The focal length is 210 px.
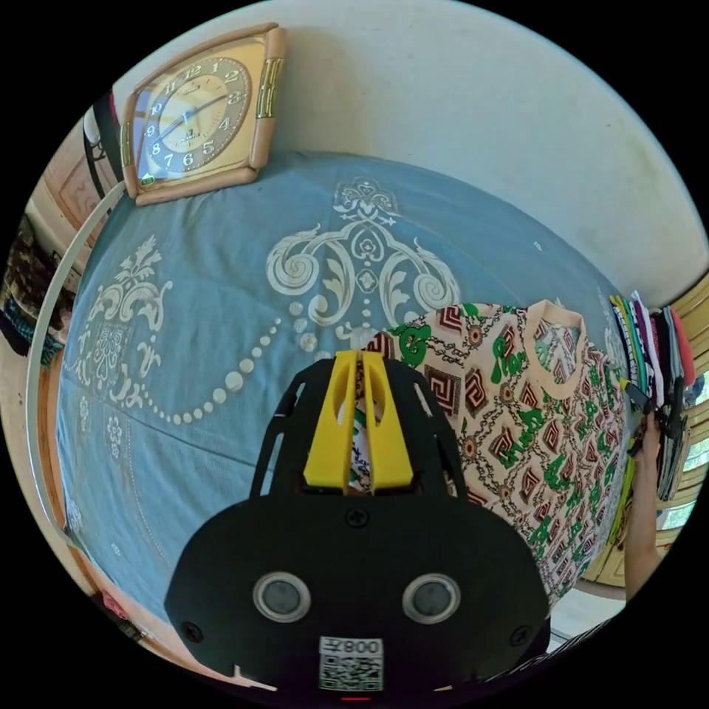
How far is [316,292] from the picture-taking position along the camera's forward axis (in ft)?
0.715

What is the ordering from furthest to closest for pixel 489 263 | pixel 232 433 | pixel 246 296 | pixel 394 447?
pixel 489 263 → pixel 246 296 → pixel 232 433 → pixel 394 447

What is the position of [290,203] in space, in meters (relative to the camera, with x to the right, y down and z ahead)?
(-0.099, -0.234, 0.248)

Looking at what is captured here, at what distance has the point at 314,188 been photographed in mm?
261

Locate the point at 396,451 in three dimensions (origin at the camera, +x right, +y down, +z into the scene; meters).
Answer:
(0.014, 0.032, 0.070)

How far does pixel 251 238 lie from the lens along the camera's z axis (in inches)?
8.95

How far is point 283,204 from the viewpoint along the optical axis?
246 mm

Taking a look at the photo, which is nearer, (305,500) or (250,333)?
(305,500)

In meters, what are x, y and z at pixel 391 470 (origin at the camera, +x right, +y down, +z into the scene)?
(0.012, 0.037, 0.064)

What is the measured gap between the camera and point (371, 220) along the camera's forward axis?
9.99 inches

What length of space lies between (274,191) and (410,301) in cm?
28.3

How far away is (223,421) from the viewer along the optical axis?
175 mm

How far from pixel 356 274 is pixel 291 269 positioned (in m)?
0.076

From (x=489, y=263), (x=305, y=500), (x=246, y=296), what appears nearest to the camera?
(x=305, y=500)

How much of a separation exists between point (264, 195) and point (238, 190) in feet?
0.215

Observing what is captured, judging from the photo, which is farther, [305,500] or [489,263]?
[489,263]

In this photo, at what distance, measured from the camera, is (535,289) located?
267 millimetres

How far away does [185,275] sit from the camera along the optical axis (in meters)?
0.206

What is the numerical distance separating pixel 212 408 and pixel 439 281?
297 millimetres

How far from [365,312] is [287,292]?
8.9cm

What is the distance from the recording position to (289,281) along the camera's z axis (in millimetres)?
218

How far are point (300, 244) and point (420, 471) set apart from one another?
26.5cm

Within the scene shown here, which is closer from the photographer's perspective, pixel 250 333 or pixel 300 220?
pixel 250 333
